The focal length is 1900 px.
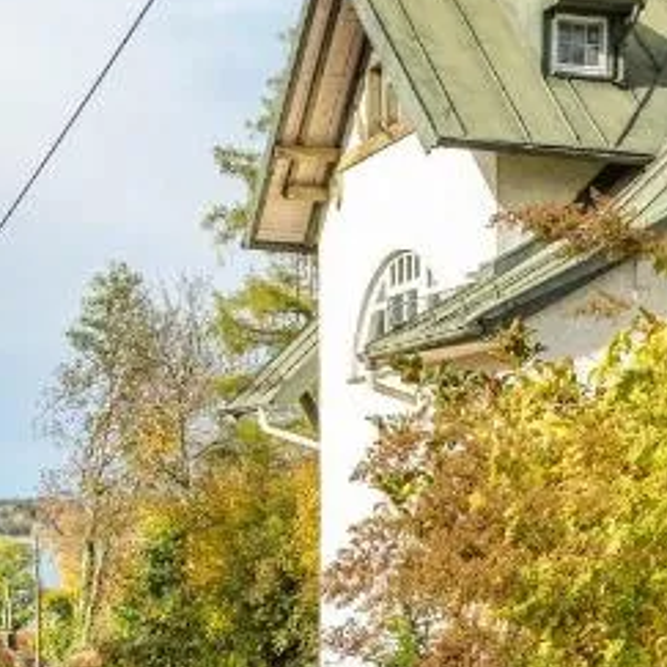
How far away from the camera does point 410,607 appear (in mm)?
9959

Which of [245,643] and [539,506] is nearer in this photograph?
[539,506]

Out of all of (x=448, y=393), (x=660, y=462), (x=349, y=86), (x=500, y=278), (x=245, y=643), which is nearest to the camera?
(x=660, y=462)

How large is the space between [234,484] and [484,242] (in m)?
18.2

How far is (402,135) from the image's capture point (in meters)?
20.7

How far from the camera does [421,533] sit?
629cm

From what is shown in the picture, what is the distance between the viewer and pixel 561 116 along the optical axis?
63.6 ft

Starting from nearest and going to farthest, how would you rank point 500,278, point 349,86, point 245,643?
point 500,278
point 349,86
point 245,643

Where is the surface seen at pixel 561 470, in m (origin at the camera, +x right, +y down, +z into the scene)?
(0.65, 0.40, 5.53)

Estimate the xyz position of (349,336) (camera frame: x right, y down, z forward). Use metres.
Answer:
(0.18, 0.03, 21.86)

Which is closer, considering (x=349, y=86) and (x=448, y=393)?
(x=448, y=393)

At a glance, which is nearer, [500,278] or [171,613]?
[500,278]

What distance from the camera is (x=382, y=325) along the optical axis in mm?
21056

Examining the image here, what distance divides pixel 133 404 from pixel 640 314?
45.8 metres

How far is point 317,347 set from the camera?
2547 centimetres

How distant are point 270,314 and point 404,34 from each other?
2742 centimetres

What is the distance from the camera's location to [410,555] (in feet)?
21.3

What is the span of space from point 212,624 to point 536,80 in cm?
1588

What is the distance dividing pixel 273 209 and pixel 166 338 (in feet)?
88.8

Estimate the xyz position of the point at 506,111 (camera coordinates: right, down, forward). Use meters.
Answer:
(1.70, -2.19, 19.14)

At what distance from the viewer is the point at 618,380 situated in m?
5.40

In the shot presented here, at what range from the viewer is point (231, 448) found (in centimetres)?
4595

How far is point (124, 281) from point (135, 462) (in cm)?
1287
